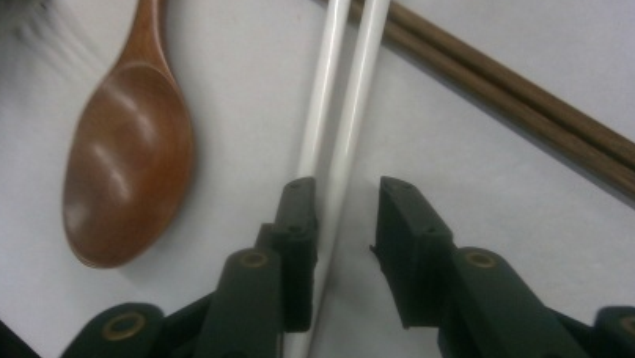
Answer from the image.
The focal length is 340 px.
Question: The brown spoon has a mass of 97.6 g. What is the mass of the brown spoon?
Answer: 97.6 g

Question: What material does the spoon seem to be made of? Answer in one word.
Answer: Wood

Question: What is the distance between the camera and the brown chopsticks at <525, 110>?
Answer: ~11.1cm

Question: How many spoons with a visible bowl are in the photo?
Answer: There is one spoon.

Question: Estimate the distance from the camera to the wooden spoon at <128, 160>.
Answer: ~10.4cm

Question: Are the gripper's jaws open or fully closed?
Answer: Open

